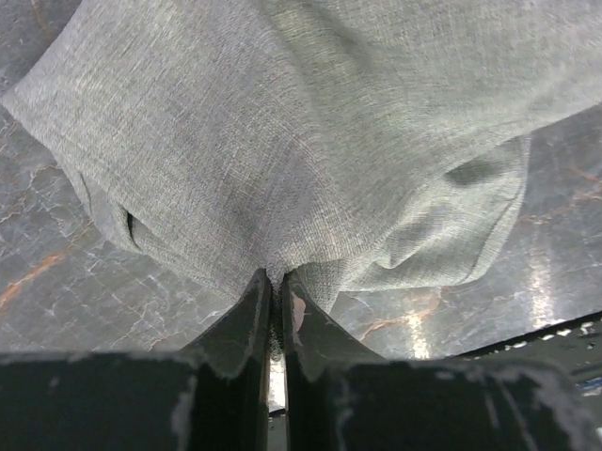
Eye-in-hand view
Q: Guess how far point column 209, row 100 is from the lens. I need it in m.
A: 0.16 m
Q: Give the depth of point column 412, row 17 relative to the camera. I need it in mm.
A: 167 mm
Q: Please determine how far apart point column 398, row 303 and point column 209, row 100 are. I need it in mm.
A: 181 mm
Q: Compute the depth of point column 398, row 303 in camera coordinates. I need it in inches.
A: 11 in
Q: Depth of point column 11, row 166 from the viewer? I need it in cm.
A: 20 cm
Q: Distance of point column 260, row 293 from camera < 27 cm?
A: yes
